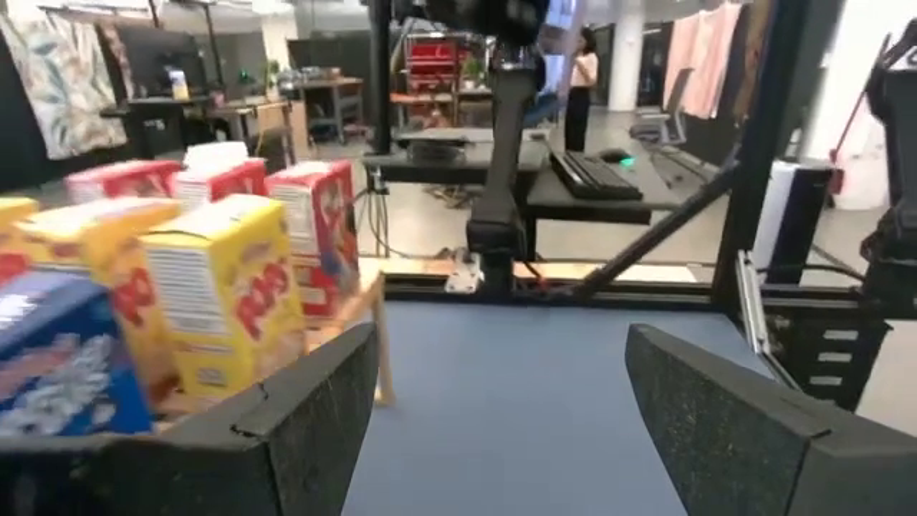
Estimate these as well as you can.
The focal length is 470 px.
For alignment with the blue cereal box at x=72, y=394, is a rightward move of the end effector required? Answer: no
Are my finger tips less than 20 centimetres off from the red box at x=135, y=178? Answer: no
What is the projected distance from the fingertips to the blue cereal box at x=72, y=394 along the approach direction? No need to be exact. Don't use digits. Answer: five centimetres
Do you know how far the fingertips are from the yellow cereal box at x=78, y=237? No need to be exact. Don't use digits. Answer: twenty-six centimetres
